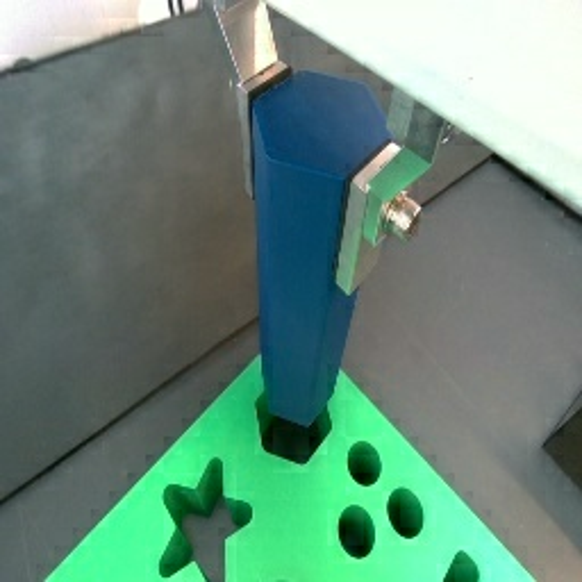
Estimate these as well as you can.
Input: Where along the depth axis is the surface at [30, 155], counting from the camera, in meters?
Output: The depth is 0.258 m.
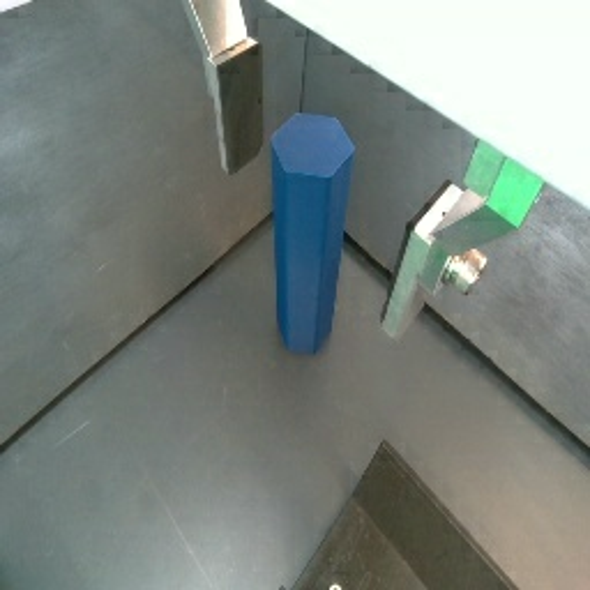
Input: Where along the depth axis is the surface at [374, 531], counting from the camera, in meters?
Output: The depth is 0.250 m.
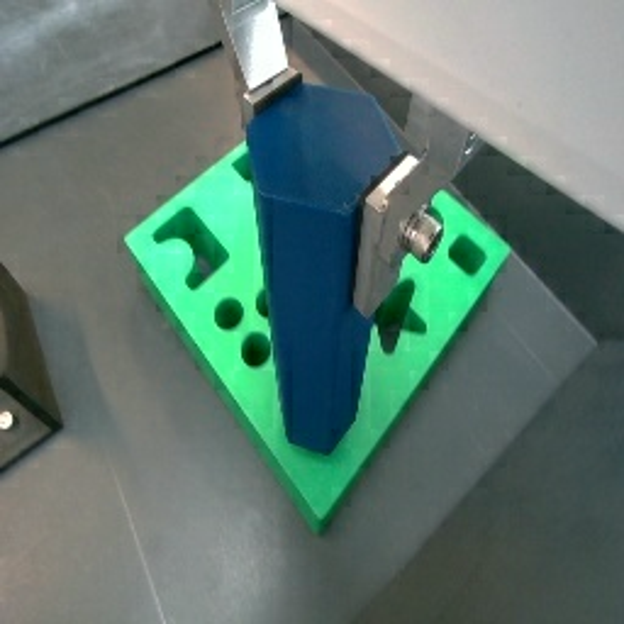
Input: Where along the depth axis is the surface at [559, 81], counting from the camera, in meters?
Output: The depth is 0.061 m.
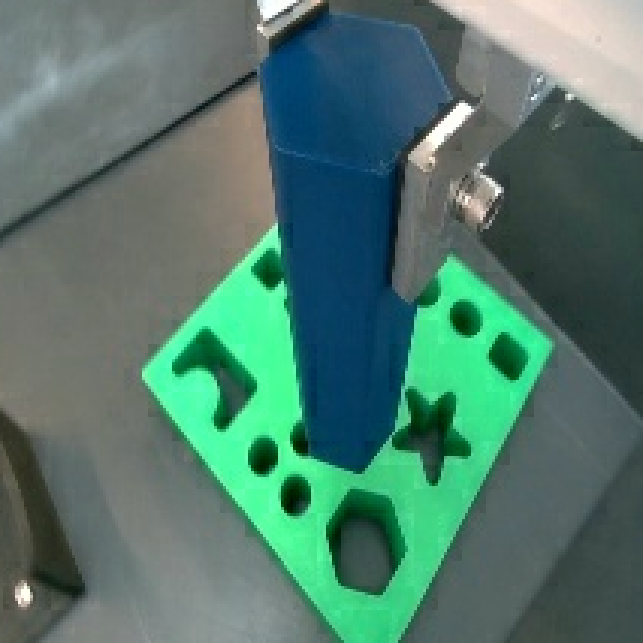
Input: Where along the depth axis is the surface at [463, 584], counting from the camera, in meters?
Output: The depth is 0.350 m.
